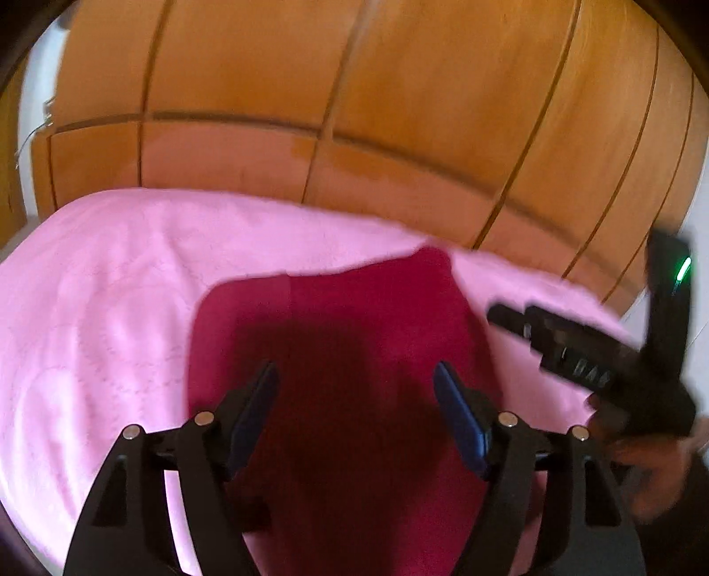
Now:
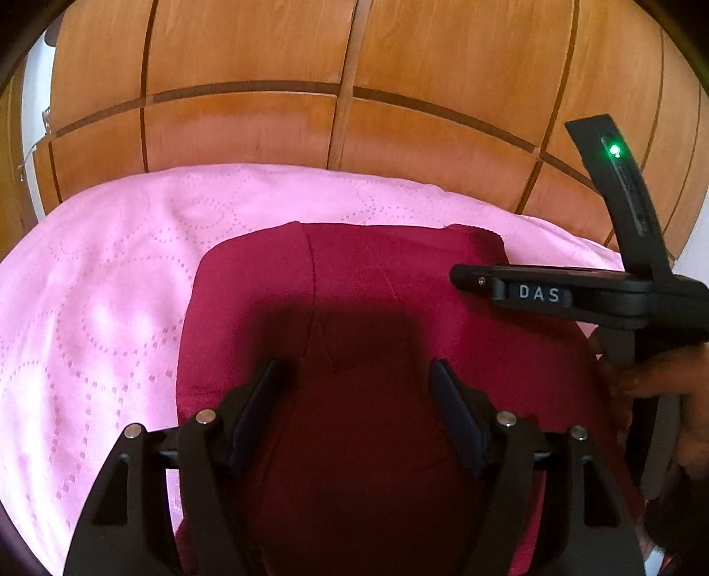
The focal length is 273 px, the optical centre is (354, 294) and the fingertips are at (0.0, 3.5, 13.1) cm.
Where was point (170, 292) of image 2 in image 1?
[174, 318]
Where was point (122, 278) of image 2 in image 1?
[134, 302]
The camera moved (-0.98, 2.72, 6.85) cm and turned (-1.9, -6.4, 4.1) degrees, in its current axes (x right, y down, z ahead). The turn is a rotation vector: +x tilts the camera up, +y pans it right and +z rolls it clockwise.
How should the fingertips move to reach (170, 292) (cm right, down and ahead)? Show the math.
Same point in image 1: (174, 318)
Lens distortion: too large to triangulate
Depth ≈ 15.8 cm
Right of the camera ≈ -12.7 cm
Down from the camera ≈ -0.2 cm
From the fingertips = (right, down, depth) - fingertips = (-12.7, -0.2, 15.8) - (0.0, 3.5, 13.1) = (-12.7, -3.7, 2.7) cm
Between the fingers? no
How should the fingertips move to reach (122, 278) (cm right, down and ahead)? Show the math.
Same point in image 1: (134, 302)
Lens distortion: significant, but it mostly cancels in the depth
With the camera's turn undone = (134, 302) rotated by (1.9, 6.4, -4.1) degrees = (181, 306)
Disparity in x = 181 - 122 = 59 px
Pixels from centre = 181 - 354 = -173 px
Depth = (focal length × move right - pixels from centre × move ahead) / disparity = (273 × (-0.98) - (-173) × 6.85) / 59 = (-267.54 - (-1185.05)) / 59 = 917.51 / 59 = 15.6 cm
Right of the camera ≈ -18.1 cm
Down from the camera ≈ -1.3 cm
From the fingertips = (right, down, depth) - fingertips = (-18.1, -1.3, 15.6) - (0.0, 3.5, 13.1) = (-18.1, -4.8, 2.5) cm
Between the fingers? no
